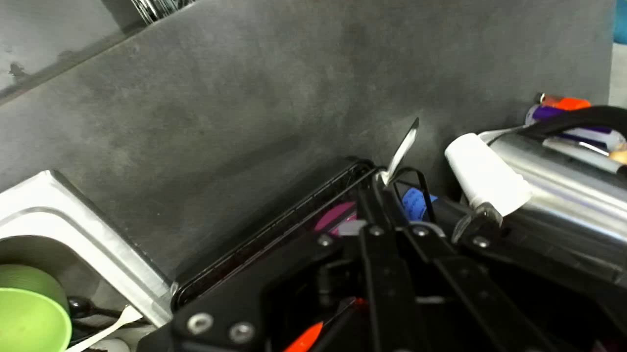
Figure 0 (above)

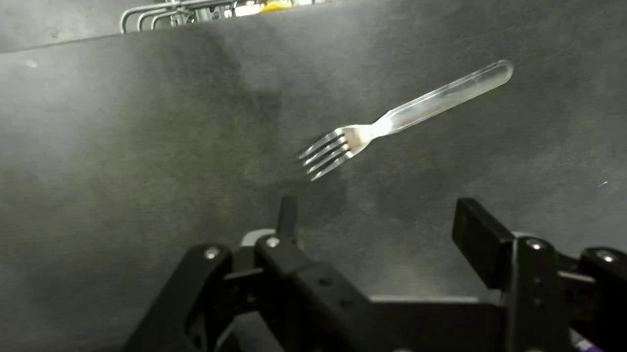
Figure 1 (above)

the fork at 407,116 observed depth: 271 mm
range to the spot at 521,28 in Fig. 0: 559 mm
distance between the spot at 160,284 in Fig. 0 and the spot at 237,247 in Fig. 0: 98 mm
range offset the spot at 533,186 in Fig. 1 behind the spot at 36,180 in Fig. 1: 83 mm
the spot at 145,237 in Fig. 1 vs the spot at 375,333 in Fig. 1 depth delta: 193 mm
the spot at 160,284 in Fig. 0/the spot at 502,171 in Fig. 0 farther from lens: The spot at 502,171 in Fig. 0
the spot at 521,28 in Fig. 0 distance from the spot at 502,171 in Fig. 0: 235 mm
